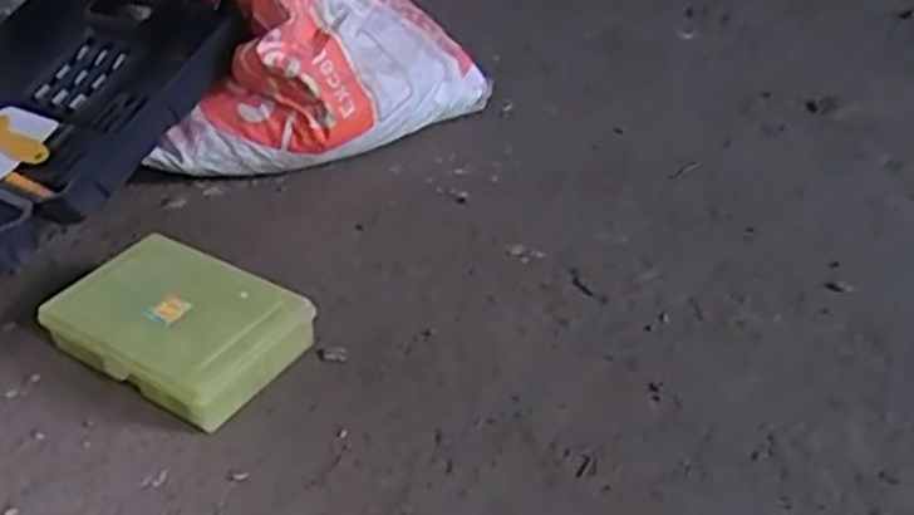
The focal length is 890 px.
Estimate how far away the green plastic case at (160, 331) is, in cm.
64.2
